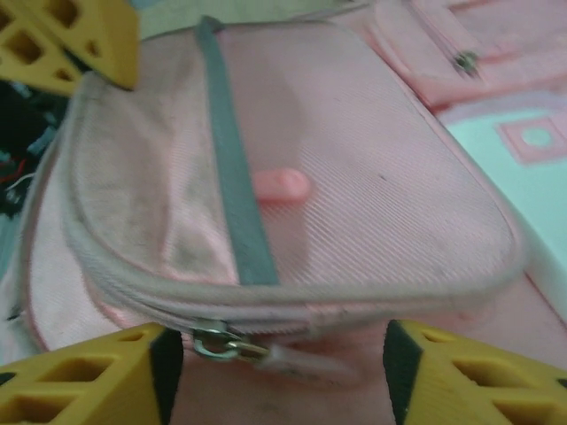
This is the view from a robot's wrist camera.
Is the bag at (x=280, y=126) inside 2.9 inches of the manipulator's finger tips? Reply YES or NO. NO
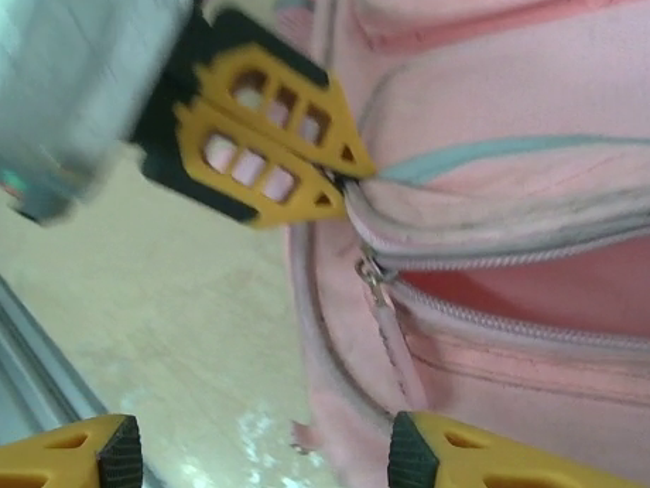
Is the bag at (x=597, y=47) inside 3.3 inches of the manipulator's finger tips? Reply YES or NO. NO
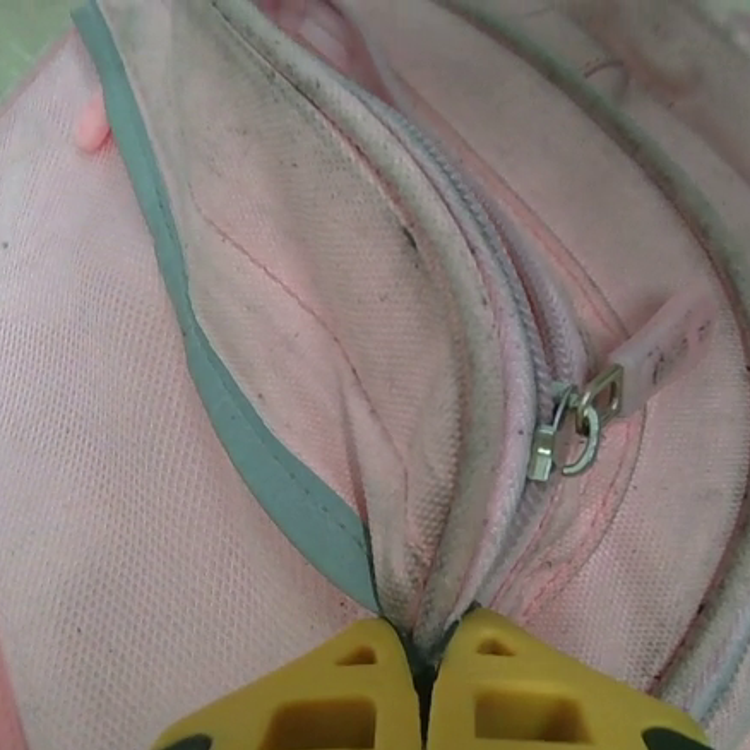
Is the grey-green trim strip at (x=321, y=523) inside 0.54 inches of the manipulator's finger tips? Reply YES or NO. NO
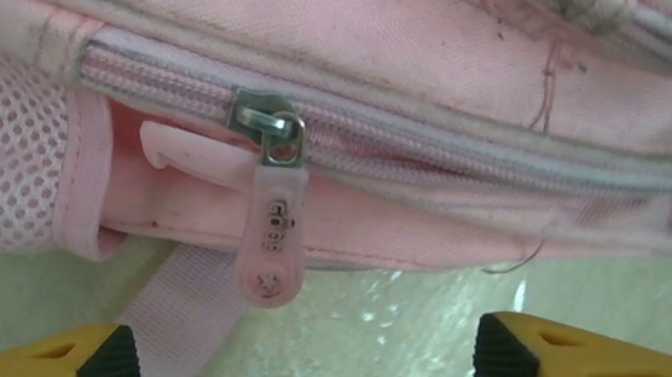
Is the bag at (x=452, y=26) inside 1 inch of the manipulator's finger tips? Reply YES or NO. NO
